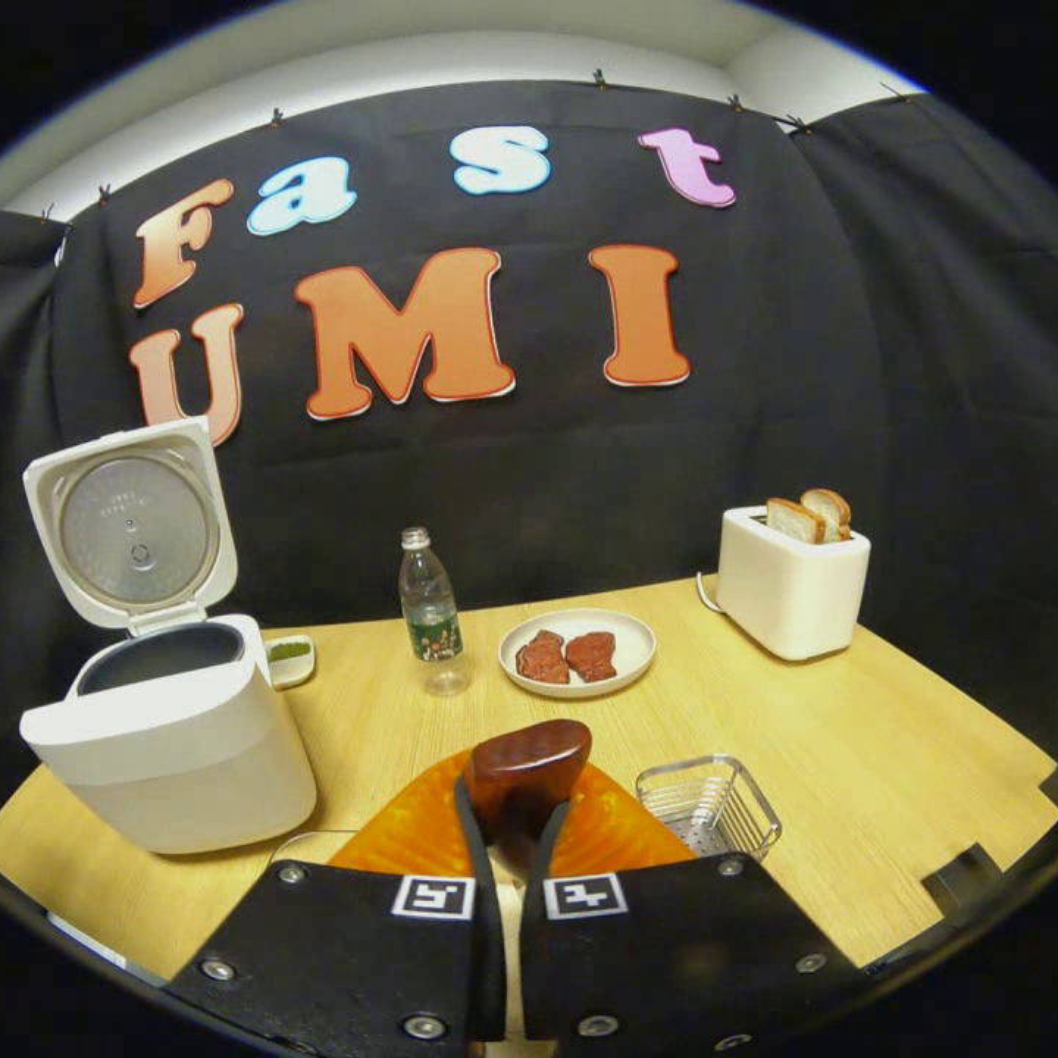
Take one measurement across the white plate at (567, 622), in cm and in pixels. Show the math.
True size ~ 20.2 cm
Opposite edges: (498, 653), (653, 653)
Size in pixels = 653 - 498 = 155 px
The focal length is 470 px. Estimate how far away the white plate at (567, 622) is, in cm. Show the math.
Distance from the camera = focal length * true size / size in pixels = 470 * 20.2 / 155 = 61.3 cm
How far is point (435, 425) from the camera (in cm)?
77.1
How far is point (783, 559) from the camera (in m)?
0.464
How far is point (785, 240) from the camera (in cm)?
65.0
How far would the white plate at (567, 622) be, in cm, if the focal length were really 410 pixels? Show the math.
Distance from the camera = focal length * true size / size in pixels = 410 * 20.2 / 155 = 53.4 cm
